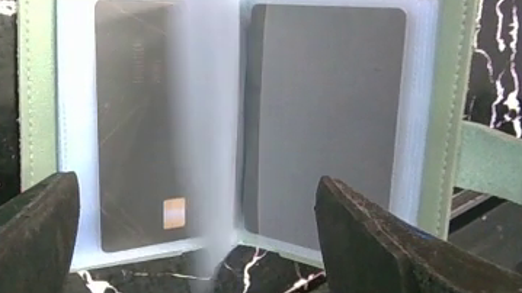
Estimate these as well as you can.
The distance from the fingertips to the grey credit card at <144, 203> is 5cm.
